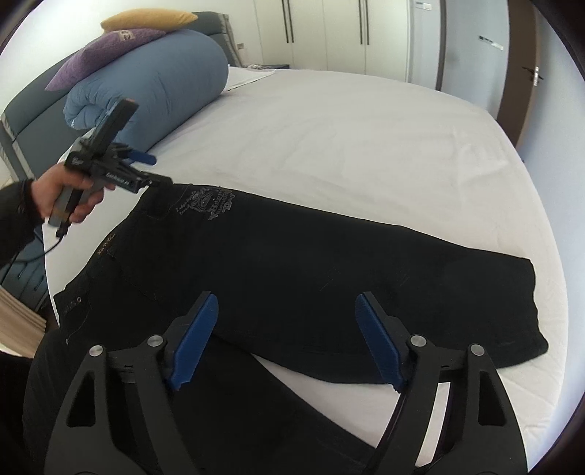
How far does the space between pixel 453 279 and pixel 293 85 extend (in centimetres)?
110.1

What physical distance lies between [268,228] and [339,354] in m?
0.242

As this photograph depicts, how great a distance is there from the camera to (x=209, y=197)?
0.465 m

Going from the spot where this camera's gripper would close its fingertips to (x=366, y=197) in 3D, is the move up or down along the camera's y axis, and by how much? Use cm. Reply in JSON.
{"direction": "up", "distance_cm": 11.8}

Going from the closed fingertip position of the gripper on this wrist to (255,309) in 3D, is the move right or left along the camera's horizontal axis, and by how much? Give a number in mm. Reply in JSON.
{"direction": "left", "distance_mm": 51}

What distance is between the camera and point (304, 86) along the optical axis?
0.935 m

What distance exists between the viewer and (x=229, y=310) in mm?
318

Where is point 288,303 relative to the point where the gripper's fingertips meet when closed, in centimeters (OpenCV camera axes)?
(-0.4, 5.7, 18.6)

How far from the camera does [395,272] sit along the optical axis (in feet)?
1.050

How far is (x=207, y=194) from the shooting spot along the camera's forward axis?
47.0cm

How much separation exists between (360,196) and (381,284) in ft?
0.631

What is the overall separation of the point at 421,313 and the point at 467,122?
92.8 centimetres

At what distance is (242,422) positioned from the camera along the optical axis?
213 millimetres

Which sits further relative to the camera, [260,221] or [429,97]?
[429,97]

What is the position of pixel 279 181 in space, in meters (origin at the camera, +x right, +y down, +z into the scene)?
(-0.022, -0.124, 0.482)

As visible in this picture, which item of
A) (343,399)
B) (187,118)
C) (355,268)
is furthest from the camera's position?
(187,118)

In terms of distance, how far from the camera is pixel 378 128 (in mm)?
597

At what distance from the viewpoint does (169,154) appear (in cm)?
64.0

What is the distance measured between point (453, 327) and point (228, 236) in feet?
1.323

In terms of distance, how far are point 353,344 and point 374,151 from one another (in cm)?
46.4

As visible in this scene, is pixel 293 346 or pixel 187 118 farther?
pixel 187 118

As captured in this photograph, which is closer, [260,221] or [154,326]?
[154,326]

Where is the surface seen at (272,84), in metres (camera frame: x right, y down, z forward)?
(-0.095, -0.817, 1.002)

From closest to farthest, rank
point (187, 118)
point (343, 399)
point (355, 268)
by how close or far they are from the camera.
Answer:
point (343, 399), point (355, 268), point (187, 118)

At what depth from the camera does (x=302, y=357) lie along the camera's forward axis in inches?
10.46

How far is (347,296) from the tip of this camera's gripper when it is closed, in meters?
0.202

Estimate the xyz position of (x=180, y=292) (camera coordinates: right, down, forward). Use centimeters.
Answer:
(-18.3, 9.0, 33.9)
